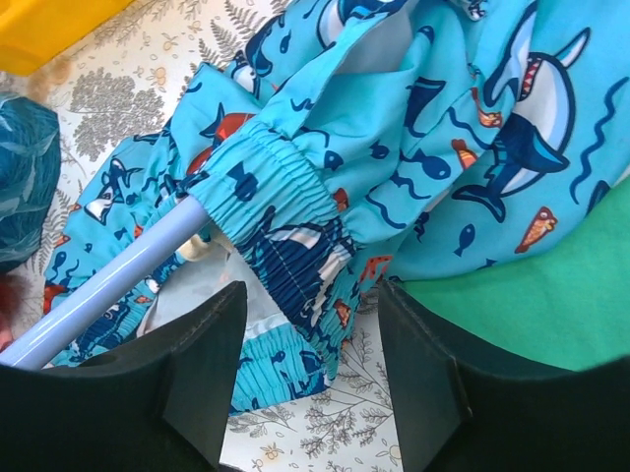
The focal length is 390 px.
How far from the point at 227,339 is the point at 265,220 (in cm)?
4.3

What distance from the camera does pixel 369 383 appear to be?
0.842 feet

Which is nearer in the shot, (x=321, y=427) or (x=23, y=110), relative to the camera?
(x=321, y=427)

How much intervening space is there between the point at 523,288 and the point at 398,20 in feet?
0.475

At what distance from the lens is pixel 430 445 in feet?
0.267

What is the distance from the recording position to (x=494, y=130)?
0.521ft

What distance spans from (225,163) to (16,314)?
427 millimetres

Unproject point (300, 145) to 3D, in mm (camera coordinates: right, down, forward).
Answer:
(-5, -34, 138)

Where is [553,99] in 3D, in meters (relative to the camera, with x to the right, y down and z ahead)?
(0.098, -0.058, 0.158)

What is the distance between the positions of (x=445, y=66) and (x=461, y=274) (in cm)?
11.3

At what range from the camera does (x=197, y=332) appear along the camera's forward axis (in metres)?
0.092

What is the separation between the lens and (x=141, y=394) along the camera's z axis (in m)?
0.060

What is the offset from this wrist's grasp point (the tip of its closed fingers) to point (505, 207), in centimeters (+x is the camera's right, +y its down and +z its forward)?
(8.6, -3.4, 2.2)

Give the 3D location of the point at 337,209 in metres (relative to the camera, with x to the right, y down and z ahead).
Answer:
(0.008, -0.012, 0.147)

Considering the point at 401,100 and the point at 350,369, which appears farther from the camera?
the point at 350,369

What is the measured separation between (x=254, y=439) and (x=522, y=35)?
30.2 cm

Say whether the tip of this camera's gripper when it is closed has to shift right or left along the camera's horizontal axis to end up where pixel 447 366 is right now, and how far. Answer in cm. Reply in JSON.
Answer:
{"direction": "right", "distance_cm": 2.6}

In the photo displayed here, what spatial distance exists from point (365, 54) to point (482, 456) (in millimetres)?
131

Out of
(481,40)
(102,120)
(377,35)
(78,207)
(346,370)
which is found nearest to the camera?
(377,35)

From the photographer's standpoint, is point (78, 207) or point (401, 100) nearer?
point (401, 100)

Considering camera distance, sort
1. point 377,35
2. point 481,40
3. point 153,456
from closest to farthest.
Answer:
point 153,456 < point 377,35 < point 481,40

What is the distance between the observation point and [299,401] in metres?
0.277

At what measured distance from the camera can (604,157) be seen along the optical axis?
5.86 inches

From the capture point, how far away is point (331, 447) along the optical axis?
267 mm

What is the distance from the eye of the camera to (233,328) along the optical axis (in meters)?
0.125

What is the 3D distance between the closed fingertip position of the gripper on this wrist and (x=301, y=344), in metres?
0.098

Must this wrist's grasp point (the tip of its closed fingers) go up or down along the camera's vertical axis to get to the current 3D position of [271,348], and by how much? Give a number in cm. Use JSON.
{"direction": "down", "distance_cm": 4.9}
